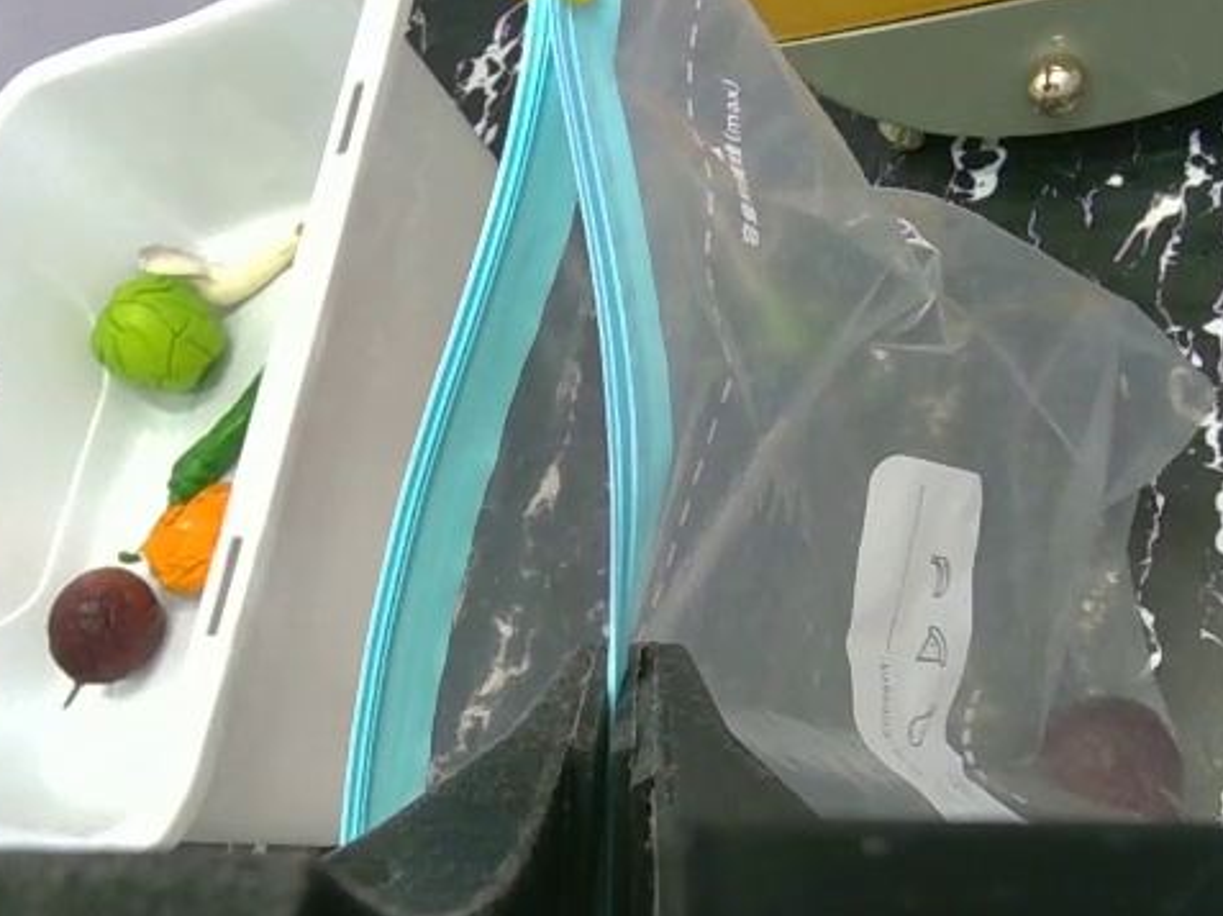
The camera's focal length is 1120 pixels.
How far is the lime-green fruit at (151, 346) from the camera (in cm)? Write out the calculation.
Actual span ≈ 6.6 cm
Endpoints: (129, 381), (191, 287)
Span in the image = √((191 - 129)² + (381 - 287)²) = 113 px
Distance from the camera = focal length · actual span / span in the image = 1120 · 6.6 / 113 = 65.4 cm
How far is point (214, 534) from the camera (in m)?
0.606
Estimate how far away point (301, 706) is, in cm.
45.5
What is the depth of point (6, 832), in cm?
41.2
